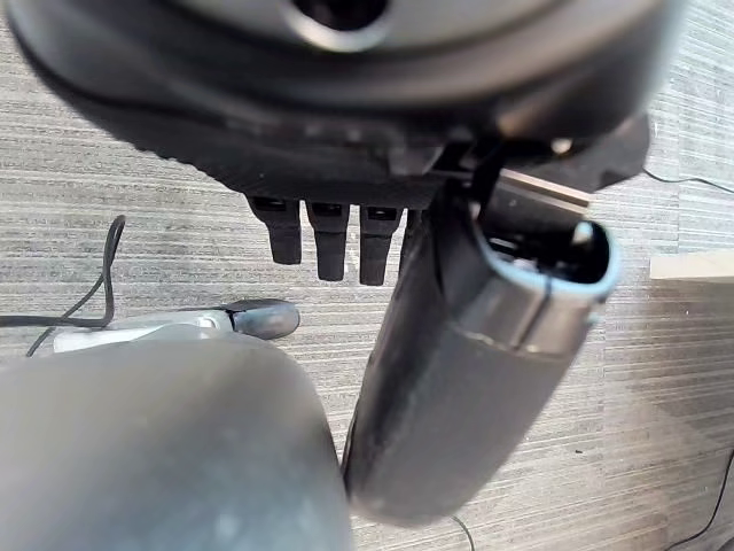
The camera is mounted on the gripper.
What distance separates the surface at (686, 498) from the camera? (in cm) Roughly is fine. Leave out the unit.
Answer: 89
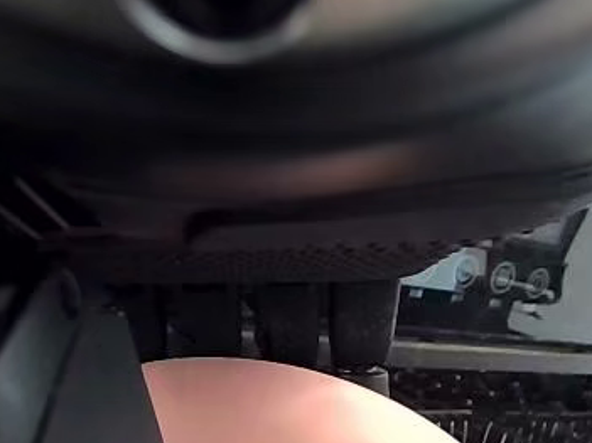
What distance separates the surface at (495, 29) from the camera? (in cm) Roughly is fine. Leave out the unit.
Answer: 5
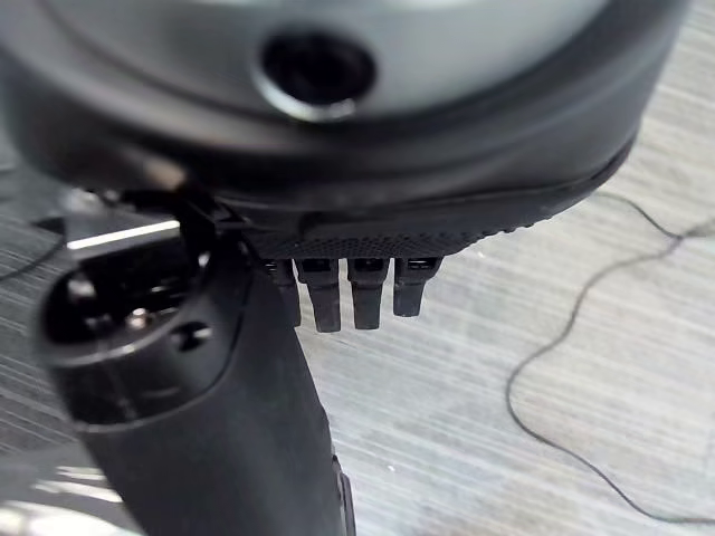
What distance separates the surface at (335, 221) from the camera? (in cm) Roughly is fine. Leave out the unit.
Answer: 8
